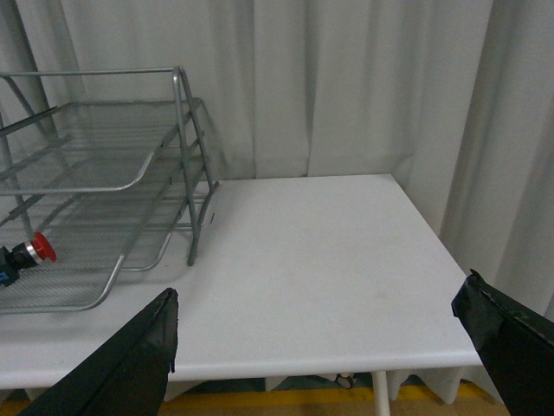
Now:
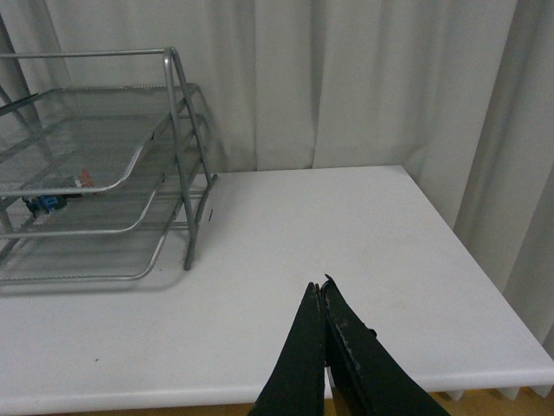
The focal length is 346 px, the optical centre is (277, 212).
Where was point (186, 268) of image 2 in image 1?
[189, 263]
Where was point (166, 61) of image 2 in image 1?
[175, 78]
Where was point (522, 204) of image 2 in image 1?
[502, 209]
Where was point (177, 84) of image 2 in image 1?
[183, 98]
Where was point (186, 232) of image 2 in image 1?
[189, 233]
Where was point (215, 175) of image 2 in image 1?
[216, 182]
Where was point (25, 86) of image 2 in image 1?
[45, 99]
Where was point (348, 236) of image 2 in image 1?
[338, 236]
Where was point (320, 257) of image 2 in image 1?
[311, 255]
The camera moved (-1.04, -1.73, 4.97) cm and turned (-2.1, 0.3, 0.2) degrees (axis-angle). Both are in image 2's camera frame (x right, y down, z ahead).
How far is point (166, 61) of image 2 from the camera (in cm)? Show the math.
In image 1: (175, 78)
Lens distortion: small
Without the rotation = (175, 78) rotated by (2.1, -0.3, -0.2) degrees = (171, 63)
Shift in x = 171 − 166 = 5 px, too small to triangulate
Estimated depth ≈ 41.8 cm
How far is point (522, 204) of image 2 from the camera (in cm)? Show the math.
In image 1: (502, 209)
Lens distortion: small
Without the rotation = (502, 209) rotated by (2.1, -0.3, -0.2) degrees = (500, 196)
Shift in x = 500 − 522 = -22 px
Pixels from centre = 500 − 277 = 223 px
Depth = (focal length × move right − pixels from centre × move ahead) / shift = (346 × (-1.04) − 223 × 4.97) / (-22) = (-359.84 − 1108.31) / (-22) = -1468.15 / (-22) = 66.7 cm
